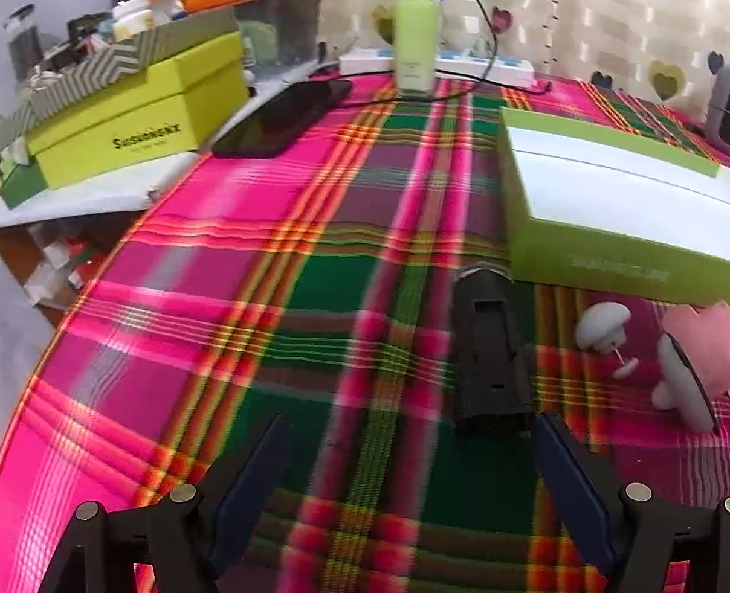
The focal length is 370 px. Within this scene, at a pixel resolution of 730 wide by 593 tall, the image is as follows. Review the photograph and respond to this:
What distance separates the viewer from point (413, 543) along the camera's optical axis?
0.10 metres

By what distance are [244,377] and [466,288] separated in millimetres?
98

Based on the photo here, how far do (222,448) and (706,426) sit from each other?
0.18 meters

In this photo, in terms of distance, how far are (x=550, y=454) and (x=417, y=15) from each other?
0.38m

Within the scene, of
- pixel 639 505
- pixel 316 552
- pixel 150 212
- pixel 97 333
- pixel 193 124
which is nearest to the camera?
pixel 639 505

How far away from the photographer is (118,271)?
0.20m

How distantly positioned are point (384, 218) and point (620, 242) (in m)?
0.12

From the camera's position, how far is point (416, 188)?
0.22 m

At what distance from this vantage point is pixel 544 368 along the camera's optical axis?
0.432 feet

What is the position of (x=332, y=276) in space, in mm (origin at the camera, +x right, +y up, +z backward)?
(-15, 10, -176)

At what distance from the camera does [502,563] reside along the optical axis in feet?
0.28

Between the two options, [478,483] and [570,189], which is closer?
[478,483]

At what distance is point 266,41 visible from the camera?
1.444ft

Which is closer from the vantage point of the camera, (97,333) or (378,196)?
(97,333)

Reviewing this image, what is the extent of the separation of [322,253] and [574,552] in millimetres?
170

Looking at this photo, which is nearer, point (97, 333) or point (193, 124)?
point (97, 333)

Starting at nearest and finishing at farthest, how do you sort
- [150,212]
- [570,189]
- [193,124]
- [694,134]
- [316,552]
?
[316,552], [570,189], [150,212], [193,124], [694,134]

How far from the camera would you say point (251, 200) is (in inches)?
9.13

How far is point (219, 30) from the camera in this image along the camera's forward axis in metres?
0.34

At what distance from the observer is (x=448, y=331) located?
14.8 cm

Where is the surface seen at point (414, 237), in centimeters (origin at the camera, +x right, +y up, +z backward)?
(2.5, 3.1, -19.0)

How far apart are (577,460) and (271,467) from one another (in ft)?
0.26

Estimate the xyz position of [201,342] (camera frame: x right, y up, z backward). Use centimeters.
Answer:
(-7.5, -2.0, -15.8)
